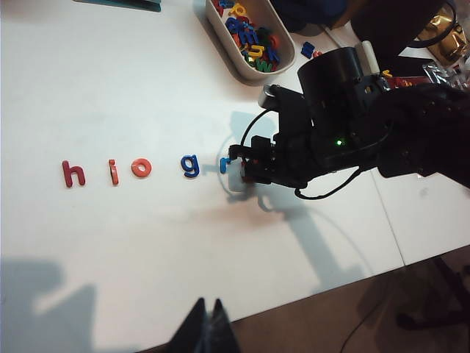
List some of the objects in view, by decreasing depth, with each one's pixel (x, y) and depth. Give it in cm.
gold foil bag: [449, 50], 87.9 cm
red letter o: [144, 162], 43.6 cm
red letter i: [112, 168], 41.5 cm
red letter h: [67, 171], 39.2 cm

